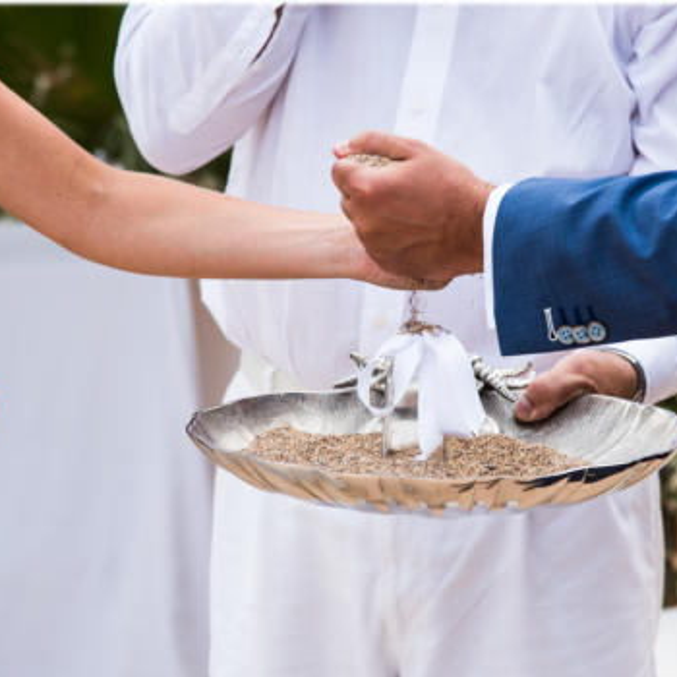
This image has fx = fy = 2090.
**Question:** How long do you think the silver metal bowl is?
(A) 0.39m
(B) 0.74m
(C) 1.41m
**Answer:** A

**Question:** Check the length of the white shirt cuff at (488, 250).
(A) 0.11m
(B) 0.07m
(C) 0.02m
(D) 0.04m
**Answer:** A

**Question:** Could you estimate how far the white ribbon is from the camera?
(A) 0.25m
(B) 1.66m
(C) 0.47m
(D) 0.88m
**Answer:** B

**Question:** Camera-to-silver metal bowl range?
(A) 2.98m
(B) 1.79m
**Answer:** B

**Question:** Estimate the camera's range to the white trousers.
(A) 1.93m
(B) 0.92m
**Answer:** A

